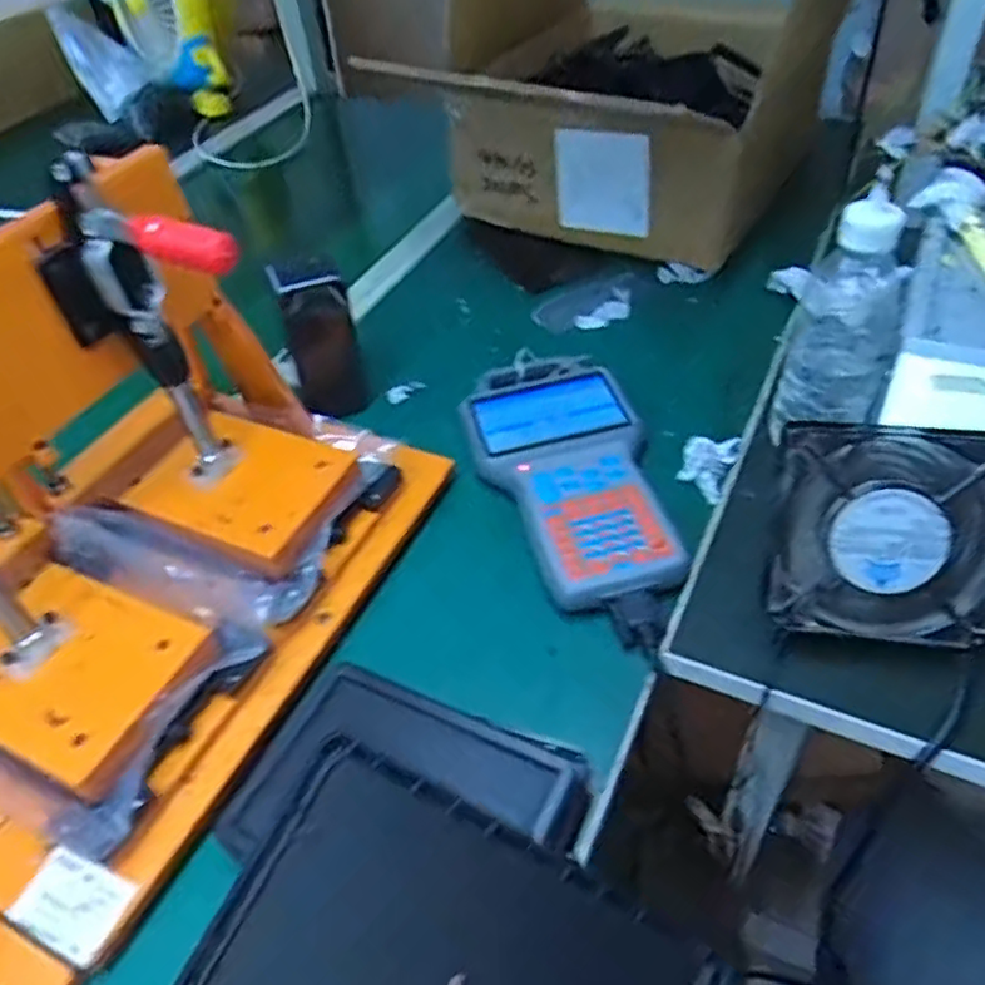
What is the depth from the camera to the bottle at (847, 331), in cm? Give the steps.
Opposite edges: (881, 186), (821, 421)
Actual size across the line of sight ≈ 15.7 cm
Size in pixels = √((881 - 821)² + (421 - 186)²) = 243 px
Focal length ≈ 770 px
Depth = focal length × actual size / size in pixels = 770 × 15.7 / 243 = 49.7 cm
